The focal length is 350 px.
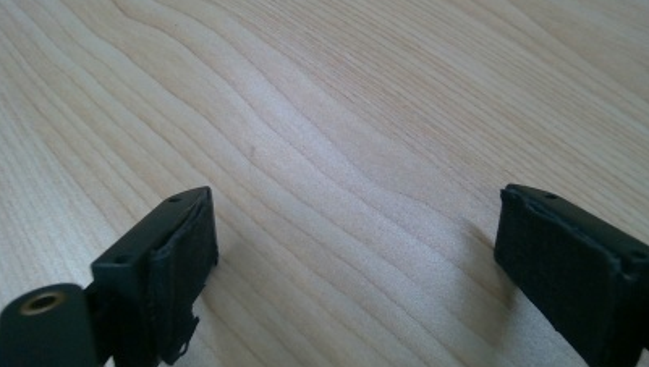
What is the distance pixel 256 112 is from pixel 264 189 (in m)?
0.03

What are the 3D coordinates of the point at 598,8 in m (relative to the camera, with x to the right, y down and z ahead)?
(0.122, -0.078, 0.154)

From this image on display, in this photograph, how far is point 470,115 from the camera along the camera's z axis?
12.7cm

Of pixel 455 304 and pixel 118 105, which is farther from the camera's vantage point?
pixel 118 105

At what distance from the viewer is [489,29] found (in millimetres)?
148

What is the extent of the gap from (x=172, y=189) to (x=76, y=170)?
3.4cm

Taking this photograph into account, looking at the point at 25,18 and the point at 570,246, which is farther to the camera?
the point at 25,18

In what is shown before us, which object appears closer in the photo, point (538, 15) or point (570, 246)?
point (570, 246)

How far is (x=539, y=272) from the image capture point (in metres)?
0.08

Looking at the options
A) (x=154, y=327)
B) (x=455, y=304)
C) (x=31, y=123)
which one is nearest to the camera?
(x=154, y=327)

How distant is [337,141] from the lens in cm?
12.2

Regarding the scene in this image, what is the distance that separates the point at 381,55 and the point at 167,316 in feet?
0.39

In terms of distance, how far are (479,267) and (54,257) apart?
0.12 m

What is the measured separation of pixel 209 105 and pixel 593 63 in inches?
5.94

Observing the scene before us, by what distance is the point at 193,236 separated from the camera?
0.07 metres

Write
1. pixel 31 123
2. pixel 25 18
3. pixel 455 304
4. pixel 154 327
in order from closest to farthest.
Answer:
pixel 154 327 < pixel 455 304 < pixel 31 123 < pixel 25 18

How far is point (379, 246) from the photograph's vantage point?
0.10m

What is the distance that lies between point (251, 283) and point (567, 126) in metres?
0.12

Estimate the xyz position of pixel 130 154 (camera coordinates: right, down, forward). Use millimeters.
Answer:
(-66, -10, 119)

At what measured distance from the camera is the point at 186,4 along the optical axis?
156mm

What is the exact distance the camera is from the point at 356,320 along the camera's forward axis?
0.313 ft

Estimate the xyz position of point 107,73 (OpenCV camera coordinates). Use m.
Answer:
(-0.085, -0.043, 0.136)

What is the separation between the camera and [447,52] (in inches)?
5.58
